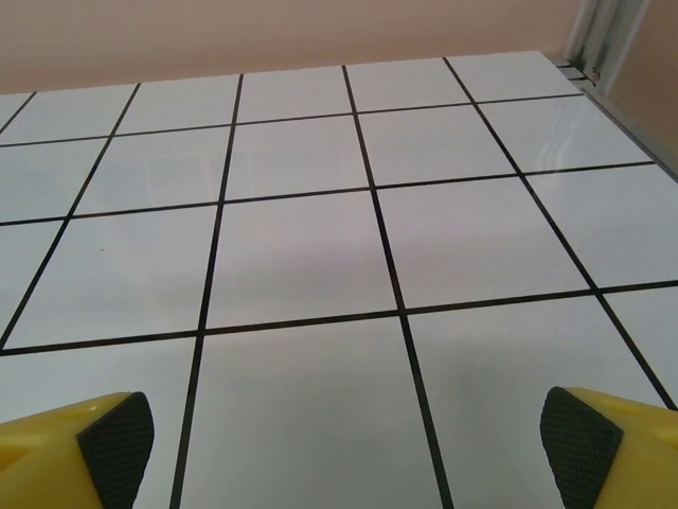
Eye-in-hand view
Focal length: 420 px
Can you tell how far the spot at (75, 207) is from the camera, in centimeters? 27.9 cm.
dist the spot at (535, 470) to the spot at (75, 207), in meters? 0.302 m.
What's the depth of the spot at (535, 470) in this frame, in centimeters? 15.9 cm.
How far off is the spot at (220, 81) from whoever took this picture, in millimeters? 398 mm.
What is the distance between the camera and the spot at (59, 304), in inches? 8.8 in.
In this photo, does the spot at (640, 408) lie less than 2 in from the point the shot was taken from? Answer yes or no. No.
